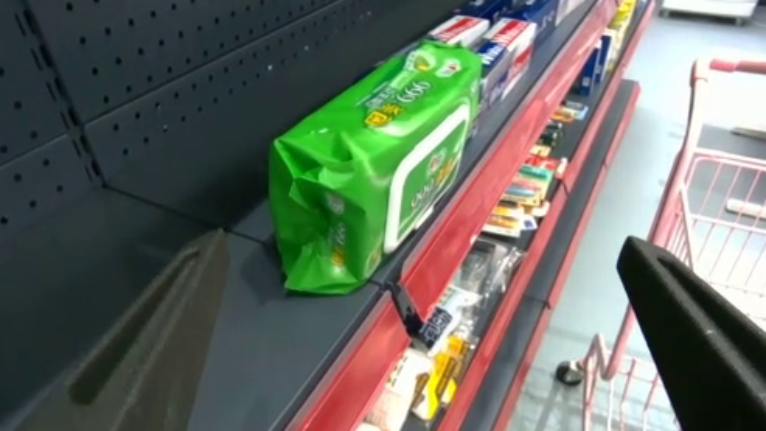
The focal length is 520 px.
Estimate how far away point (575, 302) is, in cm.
155.7
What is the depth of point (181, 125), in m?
0.52
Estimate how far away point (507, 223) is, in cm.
103.6
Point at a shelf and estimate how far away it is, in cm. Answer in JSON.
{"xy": [306, 336], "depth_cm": 32.6}
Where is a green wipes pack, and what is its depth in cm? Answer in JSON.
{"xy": [376, 157], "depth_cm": 29.4}
